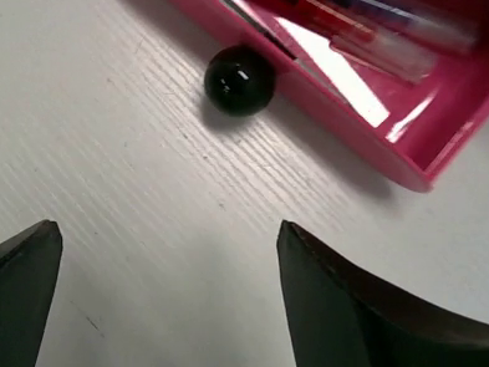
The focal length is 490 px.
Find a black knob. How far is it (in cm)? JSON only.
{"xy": [240, 78], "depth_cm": 19.8}
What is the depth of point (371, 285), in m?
0.095
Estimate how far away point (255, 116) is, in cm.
23.1
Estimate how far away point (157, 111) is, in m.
0.231
